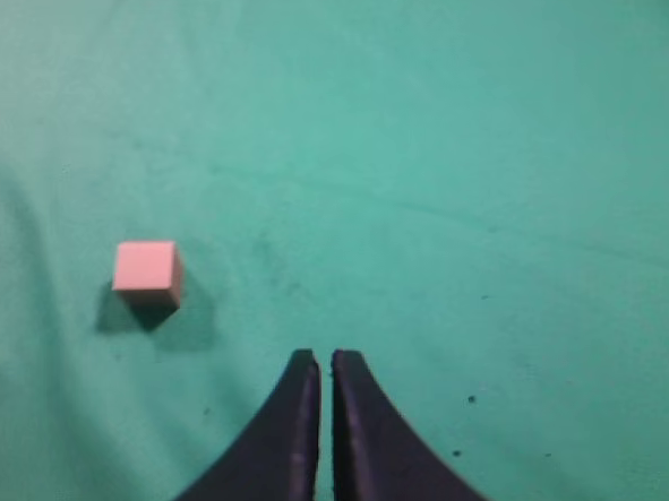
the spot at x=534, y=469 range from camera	30 cm
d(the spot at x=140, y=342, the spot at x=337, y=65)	26 cm
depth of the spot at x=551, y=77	45 cm
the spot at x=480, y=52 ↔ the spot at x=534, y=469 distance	32 cm
